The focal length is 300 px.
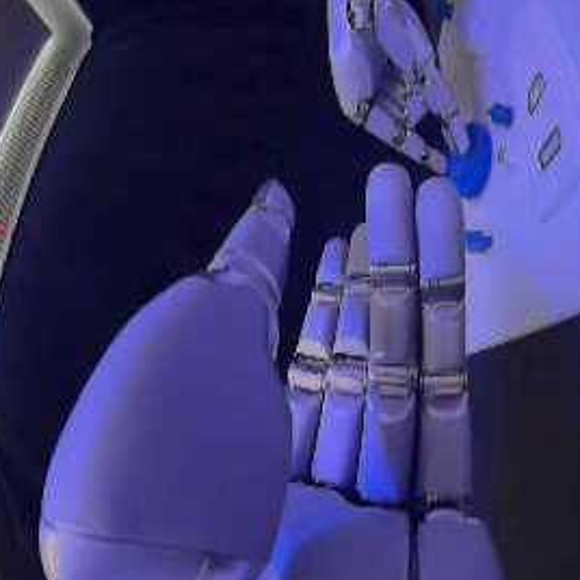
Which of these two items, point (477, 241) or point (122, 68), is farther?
point (122, 68)

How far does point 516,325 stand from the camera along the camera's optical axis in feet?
0.605

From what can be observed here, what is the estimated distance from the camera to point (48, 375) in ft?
2.465

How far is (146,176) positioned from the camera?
2.724 ft

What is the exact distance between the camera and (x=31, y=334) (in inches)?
31.69

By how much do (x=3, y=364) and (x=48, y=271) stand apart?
403mm

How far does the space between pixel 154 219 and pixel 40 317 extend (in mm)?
557

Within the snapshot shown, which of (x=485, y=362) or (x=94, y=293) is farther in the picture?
(x=94, y=293)

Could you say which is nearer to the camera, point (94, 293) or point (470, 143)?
point (470, 143)

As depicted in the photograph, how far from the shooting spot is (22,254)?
2.998ft

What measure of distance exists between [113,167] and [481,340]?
3.537ft

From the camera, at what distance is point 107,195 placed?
0.855 metres

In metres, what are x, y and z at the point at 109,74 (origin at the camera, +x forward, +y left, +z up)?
(1.043, 0.787, 0.800)

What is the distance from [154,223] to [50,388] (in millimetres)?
568

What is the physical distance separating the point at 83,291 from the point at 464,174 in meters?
0.985

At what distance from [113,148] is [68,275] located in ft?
1.324

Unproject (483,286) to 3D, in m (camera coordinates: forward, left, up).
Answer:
(0.237, -0.175, 0.004)

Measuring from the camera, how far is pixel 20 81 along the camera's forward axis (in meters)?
0.979

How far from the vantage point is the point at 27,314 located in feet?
2.729

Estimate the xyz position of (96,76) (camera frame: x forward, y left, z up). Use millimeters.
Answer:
(1073, 887, 834)

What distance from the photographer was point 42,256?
876 millimetres
